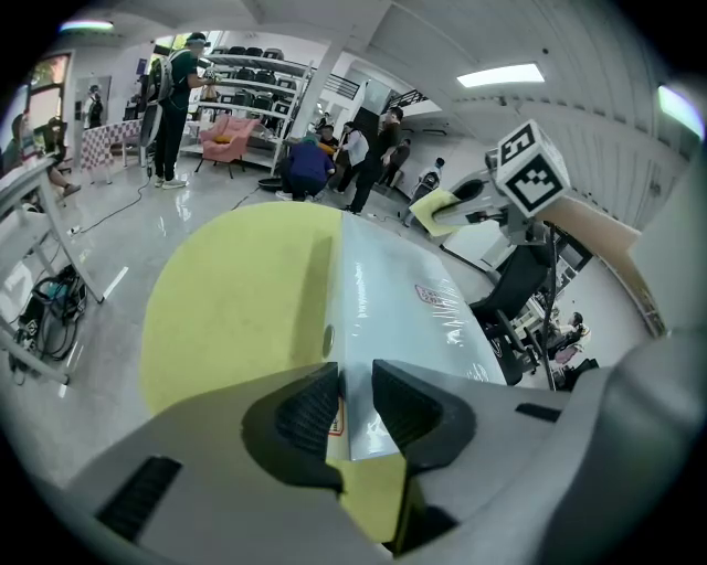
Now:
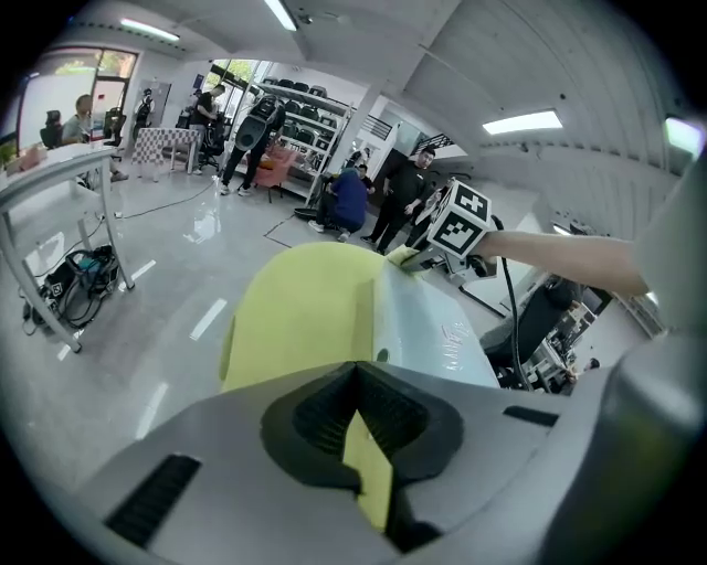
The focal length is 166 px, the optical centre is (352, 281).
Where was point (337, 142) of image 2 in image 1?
[298, 105]
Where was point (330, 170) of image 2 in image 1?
[294, 135]
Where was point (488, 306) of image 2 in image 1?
[470, 262]
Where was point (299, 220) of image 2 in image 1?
[265, 192]
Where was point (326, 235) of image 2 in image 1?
[295, 203]
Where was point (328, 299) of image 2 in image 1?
[269, 267]
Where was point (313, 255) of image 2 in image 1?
[254, 218]
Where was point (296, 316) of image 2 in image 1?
[222, 294]
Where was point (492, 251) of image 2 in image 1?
moved
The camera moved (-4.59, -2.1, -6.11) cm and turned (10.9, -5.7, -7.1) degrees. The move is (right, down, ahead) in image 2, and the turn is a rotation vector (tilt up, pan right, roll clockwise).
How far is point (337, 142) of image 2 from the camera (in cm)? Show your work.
Match in image 1: (298, 105)
Lens distortion: too large to triangulate
Estimated depth: about 264.7 cm
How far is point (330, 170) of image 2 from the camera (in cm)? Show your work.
Match in image 1: (294, 135)
Lens distortion: too large to triangulate
Estimated depth: about 293.3 cm
